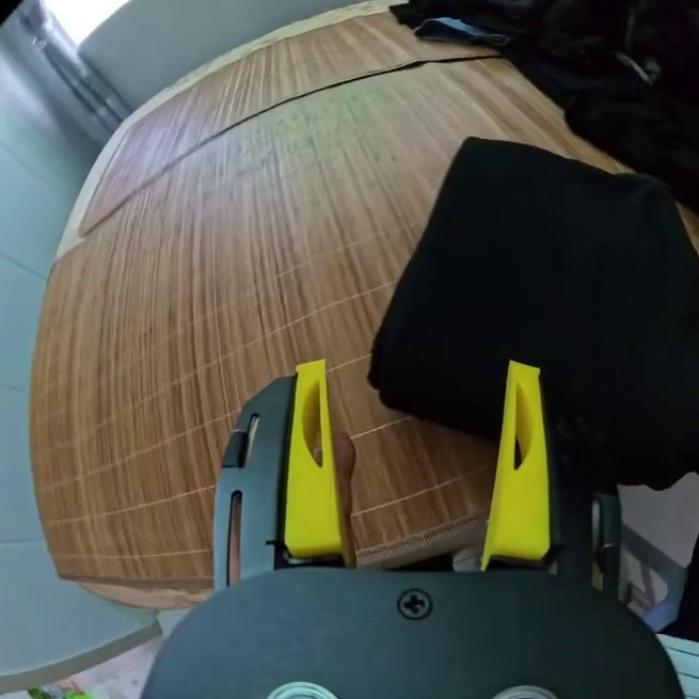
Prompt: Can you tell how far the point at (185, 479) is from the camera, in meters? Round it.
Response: The point at (185, 479) sits about 0.33 meters away.

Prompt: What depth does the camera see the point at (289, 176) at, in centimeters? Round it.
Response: Roughly 43 centimeters from the viewpoint.

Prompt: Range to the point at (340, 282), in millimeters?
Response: Somewhere near 344 millimeters.

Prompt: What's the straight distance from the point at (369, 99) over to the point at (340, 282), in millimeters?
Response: It comes to 411 millimeters.

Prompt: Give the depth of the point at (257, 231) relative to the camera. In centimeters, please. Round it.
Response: Close to 41 centimeters.

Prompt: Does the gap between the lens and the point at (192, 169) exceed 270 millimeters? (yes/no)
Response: Yes.

